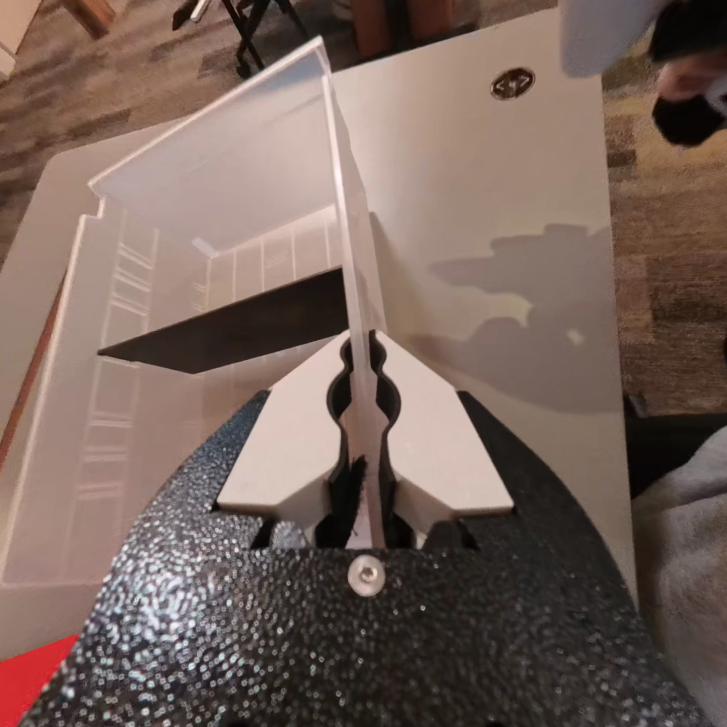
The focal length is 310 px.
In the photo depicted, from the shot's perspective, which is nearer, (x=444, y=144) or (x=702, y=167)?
(x=444, y=144)

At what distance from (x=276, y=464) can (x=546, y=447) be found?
7.15 inches

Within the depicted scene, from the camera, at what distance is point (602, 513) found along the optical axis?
0.570 ft

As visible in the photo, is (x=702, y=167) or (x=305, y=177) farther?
(x=702, y=167)

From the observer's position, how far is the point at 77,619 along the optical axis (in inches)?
10.28

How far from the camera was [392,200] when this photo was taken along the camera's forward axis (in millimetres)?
273

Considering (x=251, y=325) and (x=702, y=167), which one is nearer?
(x=251, y=325)

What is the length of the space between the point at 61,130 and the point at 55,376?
318.2 centimetres

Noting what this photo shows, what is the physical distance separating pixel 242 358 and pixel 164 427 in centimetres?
8.2

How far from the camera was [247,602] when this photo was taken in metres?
0.046

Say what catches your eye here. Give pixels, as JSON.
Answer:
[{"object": "clear bin", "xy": [220, 189]}]

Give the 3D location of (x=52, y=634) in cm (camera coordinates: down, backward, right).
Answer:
(23.5, -26.5, -27.0)

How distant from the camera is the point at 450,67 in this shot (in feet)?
0.953

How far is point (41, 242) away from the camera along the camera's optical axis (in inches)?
17.48

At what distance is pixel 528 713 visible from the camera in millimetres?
38

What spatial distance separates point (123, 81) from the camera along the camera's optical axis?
2.028 metres

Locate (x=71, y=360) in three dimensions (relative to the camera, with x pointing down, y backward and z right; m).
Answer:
(-0.002, -0.203, -0.194)

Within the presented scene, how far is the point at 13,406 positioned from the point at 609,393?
59.8 centimetres
